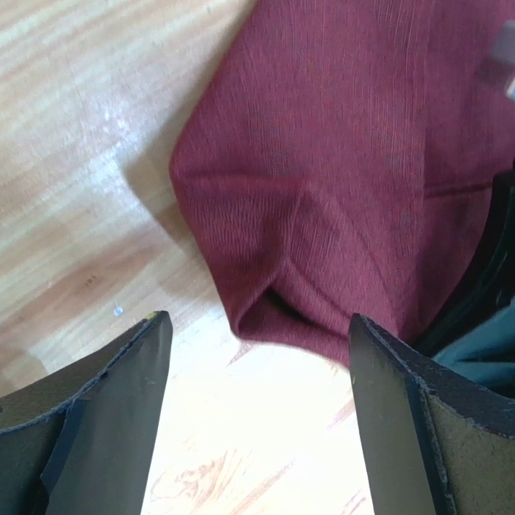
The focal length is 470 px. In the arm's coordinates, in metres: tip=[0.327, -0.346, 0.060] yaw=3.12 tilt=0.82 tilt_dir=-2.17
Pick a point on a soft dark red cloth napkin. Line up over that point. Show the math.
Soft dark red cloth napkin: at (350, 139)
Going straight down, the gripper lands at: (200, 292)
Gap right in the picture: about 0.072 m
Gap up in the picture: about 0.062 m
Picture right, in the arm's axes = (cos(yaw), sin(yaw)) = (cos(3.12), sin(3.12)) = (-1.000, 0.022)
Picture up, in the arm's axes = (-sin(yaw), cos(yaw)) = (-0.022, -1.000)
Move = gap right * picture right + gap up * picture up = 0.072 * (-1.000, 0.022) + 0.062 * (-0.022, -1.000) = (-0.073, -0.060) m
Target = tip + move = (0.327, -0.346) + (-0.073, -0.060) = (0.254, -0.406) m
Distance to move = sqrt((-0.073)^2 + (-0.060)^2) = 0.094 m
Lined up already (within 0.02 m)? 0.094 >= 0.02, so no
